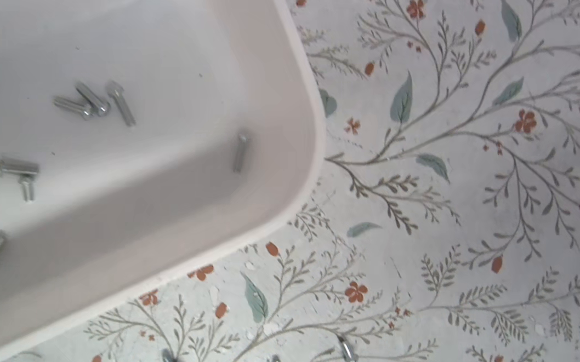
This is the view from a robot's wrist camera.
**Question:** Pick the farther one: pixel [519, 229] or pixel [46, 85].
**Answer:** It would be pixel [519, 229].

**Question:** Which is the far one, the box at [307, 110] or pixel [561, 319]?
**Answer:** The farther one is pixel [561, 319].

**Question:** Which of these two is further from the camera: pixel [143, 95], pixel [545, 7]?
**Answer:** I think pixel [545, 7].

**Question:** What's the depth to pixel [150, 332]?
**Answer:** Estimated at 209mm.

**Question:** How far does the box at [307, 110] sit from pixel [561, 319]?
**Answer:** ~235mm

